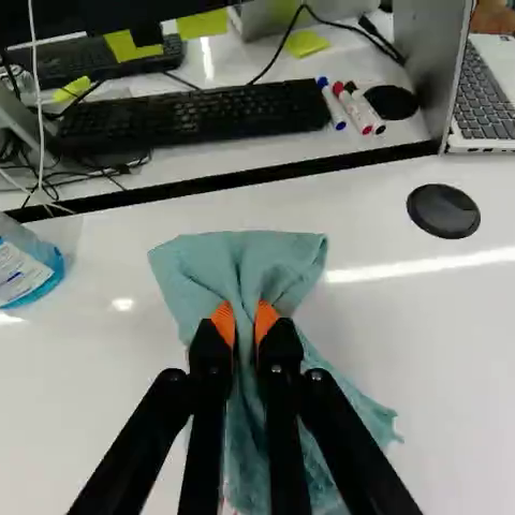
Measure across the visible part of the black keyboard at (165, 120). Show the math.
Actual size ≈ 43.0 cm
Edge pixels: (58, 132), (324, 103)
Apparent size = sqrt((324 - 58)^2 + (132 - 103)^2) = 268 px
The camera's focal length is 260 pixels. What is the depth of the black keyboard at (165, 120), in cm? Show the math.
Distance = focal length * actual size / apparent size = 260 * 43.0 / 268 = 41.7 cm
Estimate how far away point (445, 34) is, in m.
0.27
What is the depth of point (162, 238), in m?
0.36
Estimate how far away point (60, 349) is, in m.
0.31
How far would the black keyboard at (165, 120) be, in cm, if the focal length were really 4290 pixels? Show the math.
Distance = focal length * actual size / apparent size = 4290 * 43.0 / 268 = 688.3 cm
